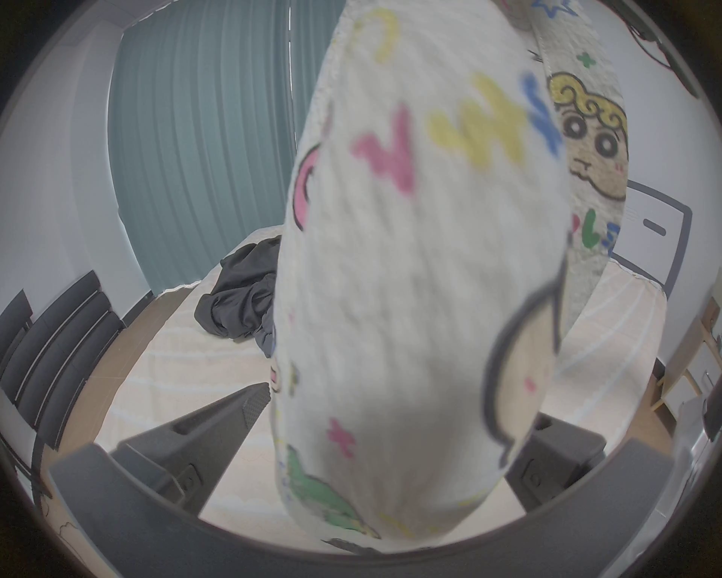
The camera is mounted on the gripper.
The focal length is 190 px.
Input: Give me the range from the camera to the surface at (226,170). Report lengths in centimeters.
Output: I'd estimate 113.7 centimeters.
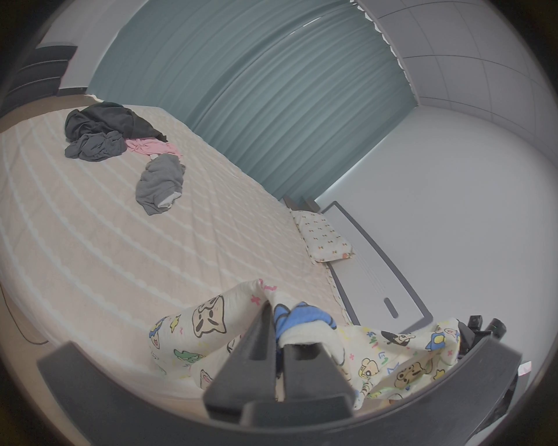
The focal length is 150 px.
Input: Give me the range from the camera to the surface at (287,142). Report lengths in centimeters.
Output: I'd estimate 154.8 centimeters.
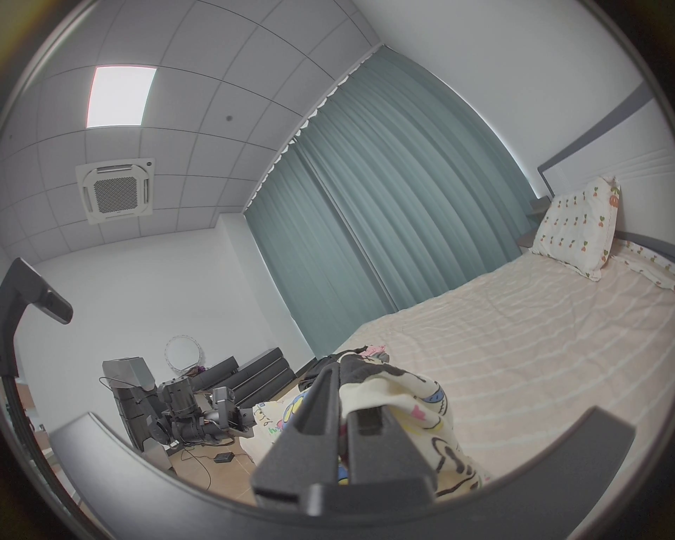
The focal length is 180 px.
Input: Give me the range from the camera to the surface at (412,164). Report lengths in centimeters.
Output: I'd estimate 147.2 centimeters.
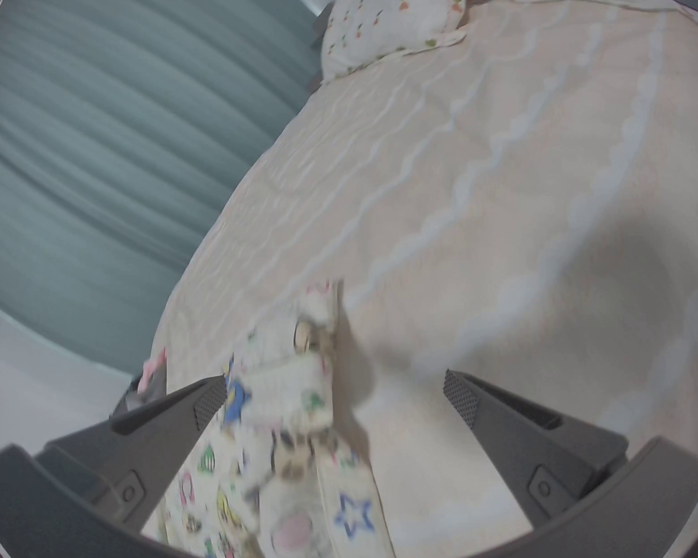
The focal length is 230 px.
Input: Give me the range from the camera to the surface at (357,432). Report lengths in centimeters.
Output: I'd estimate 12.5 centimeters.
